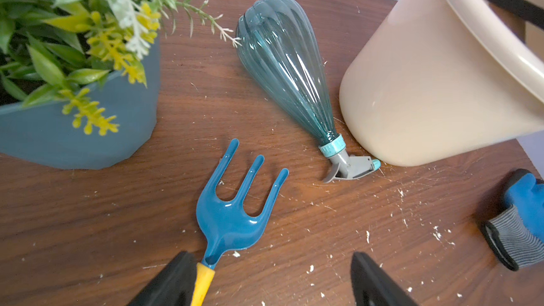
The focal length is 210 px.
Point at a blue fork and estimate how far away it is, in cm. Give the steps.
Location: (233, 230)
Edge pixels: (196, 213), (251, 245)
Apparent span = sqrt((251 - 196)^2 + (245 - 213)^2) = 64 px
Actual span: about 6.0 cm
Distance from the camera = focal length * actual span / apparent span = 210 * 6.0 / 64 = 19.7 cm
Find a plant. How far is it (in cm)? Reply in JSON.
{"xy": [66, 3], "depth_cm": 7.7}
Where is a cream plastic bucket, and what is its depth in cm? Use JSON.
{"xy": [446, 88], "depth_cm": 18.1}
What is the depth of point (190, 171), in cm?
21.9
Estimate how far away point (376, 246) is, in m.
0.253
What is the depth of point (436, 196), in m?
0.317
